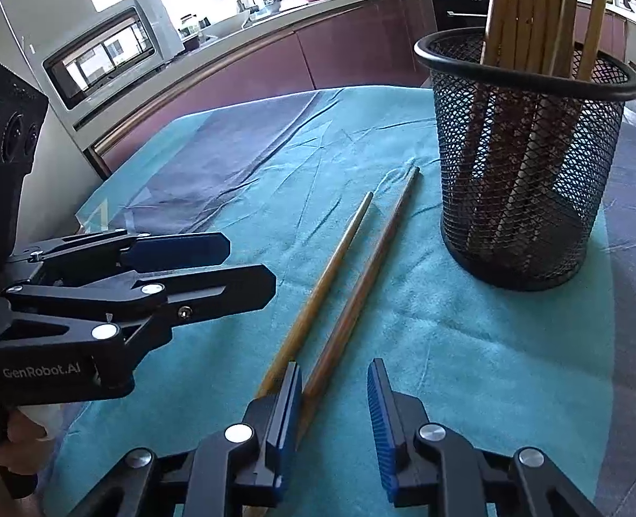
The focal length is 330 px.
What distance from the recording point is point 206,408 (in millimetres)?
137

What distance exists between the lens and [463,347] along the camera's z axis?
0.12m

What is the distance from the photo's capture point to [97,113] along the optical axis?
661mm

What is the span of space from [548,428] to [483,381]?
0.03m

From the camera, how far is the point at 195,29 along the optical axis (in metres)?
1.12

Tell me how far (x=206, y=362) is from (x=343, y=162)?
168 millimetres

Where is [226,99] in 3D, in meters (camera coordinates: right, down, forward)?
(-0.243, -0.423, 0.779)

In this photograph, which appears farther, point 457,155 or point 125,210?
point 125,210

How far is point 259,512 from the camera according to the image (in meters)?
0.10

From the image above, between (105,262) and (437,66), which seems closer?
(437,66)

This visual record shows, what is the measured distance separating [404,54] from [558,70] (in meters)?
2.02

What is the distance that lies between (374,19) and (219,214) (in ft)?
5.29

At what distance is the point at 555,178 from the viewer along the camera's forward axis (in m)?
0.09

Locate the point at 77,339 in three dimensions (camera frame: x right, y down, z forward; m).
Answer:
(-0.064, 0.019, 0.068)

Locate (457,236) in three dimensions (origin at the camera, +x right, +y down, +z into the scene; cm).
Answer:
(6.6, -1.1, 14.6)

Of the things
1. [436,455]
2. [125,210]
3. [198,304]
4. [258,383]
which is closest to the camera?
[436,455]

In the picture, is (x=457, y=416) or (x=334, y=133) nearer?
(x=457, y=416)

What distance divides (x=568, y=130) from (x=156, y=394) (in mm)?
213

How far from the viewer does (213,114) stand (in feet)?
1.37

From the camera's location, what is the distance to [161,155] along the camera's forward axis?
39.8 centimetres

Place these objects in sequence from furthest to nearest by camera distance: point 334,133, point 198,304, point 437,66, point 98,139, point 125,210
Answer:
point 98,139 → point 125,210 → point 334,133 → point 198,304 → point 437,66

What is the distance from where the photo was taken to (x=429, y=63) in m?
0.09

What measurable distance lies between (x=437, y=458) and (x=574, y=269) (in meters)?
0.12
